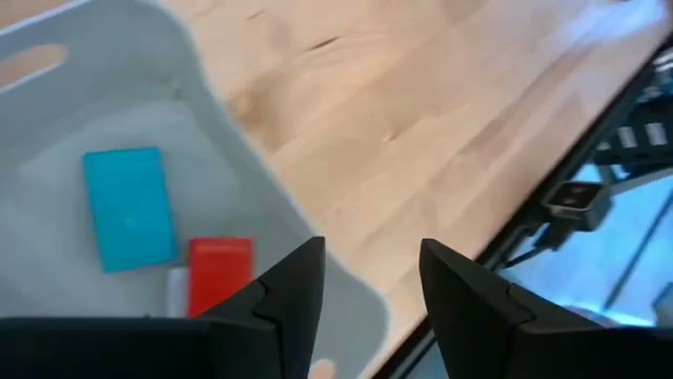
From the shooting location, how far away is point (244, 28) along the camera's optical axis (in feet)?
0.724

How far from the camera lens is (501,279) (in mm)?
75

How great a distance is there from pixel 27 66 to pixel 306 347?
0.204 meters

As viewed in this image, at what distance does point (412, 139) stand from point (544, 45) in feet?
0.696

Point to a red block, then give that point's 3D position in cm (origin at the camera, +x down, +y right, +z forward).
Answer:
(219, 271), at (4.3, -6.6, 18.5)

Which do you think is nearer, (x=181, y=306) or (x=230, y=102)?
(x=181, y=306)

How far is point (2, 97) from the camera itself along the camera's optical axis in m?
0.167

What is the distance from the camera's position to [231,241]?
0.189m

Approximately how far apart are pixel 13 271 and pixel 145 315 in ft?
0.216

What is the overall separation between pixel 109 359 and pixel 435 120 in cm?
29.2

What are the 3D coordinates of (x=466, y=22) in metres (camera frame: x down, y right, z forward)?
(-0.156, 0.116, 0.310)

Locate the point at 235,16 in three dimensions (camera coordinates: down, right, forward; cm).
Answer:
(-11.4, -6.7, 21.8)

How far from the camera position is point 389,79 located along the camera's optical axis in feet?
0.895

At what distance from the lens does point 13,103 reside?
17.0cm

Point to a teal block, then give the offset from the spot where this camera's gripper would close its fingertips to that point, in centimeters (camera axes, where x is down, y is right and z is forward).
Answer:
(129,205), offset (-1.2, -12.0, 6.7)

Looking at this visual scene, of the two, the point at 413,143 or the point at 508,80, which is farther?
the point at 508,80

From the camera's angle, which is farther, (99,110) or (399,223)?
(399,223)

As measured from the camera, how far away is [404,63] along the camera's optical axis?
27.9 centimetres

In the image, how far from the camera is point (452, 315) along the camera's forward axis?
0.080 metres
